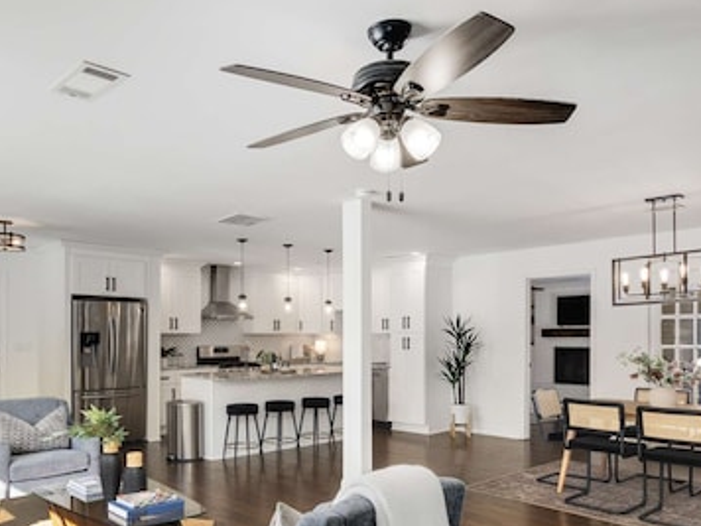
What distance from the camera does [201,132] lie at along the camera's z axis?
11.9 feet

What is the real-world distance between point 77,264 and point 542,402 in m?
5.60

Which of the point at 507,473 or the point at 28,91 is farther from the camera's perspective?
the point at 507,473

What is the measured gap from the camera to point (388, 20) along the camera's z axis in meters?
2.38

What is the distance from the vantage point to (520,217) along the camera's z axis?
6.26 metres

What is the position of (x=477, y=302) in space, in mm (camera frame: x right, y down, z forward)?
(1774, 582, 8994)

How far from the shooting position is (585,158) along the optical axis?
425 centimetres

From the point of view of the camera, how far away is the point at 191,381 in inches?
283

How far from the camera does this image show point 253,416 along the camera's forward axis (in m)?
7.27

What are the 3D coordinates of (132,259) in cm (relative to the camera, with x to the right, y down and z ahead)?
(-285, -4, 807)

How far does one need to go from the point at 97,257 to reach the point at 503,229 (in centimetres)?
486

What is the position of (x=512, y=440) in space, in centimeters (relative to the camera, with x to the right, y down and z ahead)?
(213, 236, 826)

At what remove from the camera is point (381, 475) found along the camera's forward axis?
83.3 inches

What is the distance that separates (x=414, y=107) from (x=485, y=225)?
4.43m

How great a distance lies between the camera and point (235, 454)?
6965 millimetres

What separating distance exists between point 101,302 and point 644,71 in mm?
6510

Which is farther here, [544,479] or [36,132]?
[544,479]

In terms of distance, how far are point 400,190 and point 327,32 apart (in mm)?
2697

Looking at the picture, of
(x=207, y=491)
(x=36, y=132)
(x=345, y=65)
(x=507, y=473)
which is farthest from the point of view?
(x=507, y=473)

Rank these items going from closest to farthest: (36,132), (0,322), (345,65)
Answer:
(345,65), (36,132), (0,322)

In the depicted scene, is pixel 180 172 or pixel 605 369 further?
pixel 605 369

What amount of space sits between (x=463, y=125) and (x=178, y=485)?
408 centimetres

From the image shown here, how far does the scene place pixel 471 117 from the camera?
96.5 inches
